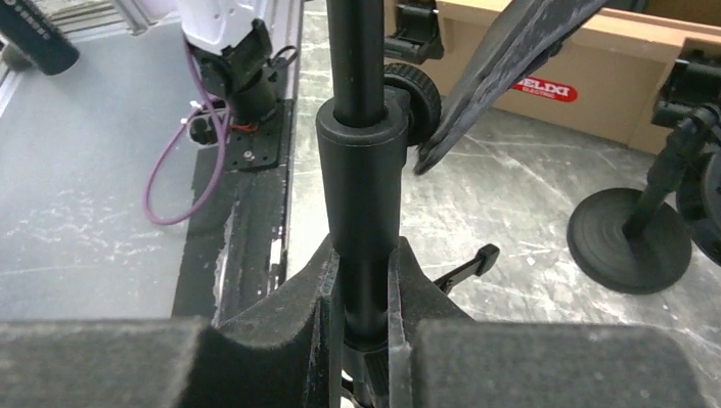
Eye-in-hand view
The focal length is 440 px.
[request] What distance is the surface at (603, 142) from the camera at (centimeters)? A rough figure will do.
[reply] 48 centimeters
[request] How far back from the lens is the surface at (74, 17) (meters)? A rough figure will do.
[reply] 0.87 meters
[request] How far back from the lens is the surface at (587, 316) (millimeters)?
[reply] 398 millimeters
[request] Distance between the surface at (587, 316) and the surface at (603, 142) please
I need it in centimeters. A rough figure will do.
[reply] 20 centimeters
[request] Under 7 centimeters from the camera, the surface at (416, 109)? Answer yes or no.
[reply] No
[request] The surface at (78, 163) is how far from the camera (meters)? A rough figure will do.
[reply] 0.65 meters
